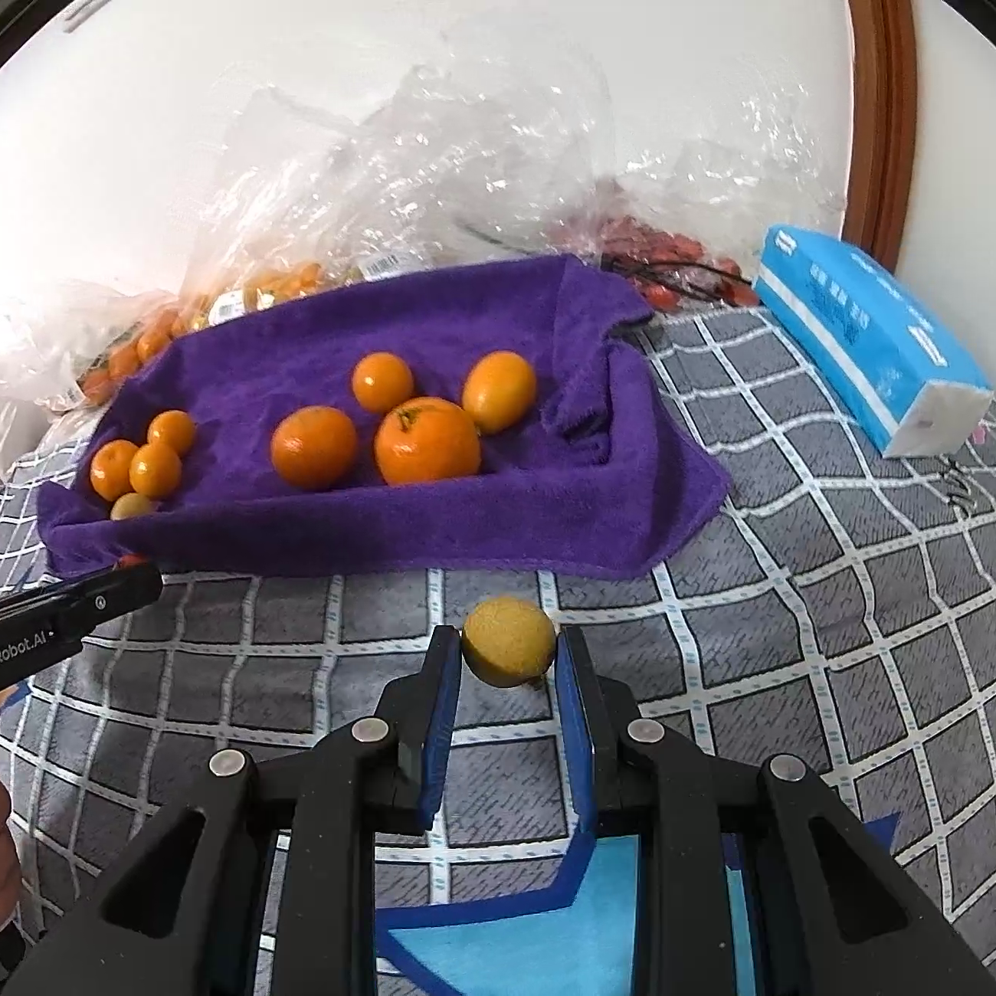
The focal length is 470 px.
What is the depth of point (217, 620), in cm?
17.7
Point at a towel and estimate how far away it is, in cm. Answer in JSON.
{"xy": [423, 529], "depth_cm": 16.8}
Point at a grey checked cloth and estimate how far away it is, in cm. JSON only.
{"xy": [882, 614], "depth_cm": 13.4}
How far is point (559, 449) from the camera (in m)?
0.20
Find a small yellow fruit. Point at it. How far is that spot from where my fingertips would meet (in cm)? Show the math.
Where the fingertips would meet: pixel (511, 651), depth ≈ 12.9 cm
Small yellow fruit: pixel (509, 640), depth ≈ 11.2 cm
Ahead = object depth − fingertip depth = 11.2 − 12.9 = -1.7 cm
Right of the fingertips ≈ -0.1 cm
Down from the fingertips ≈ -0.7 cm
Straight-line distance = √(ahead² + right² + down²) = √((-1.7)² + (-0.1)² + (-0.7)²) = 1.8 cm
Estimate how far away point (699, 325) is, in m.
0.26
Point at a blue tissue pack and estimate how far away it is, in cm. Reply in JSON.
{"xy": [867, 338], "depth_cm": 17.2}
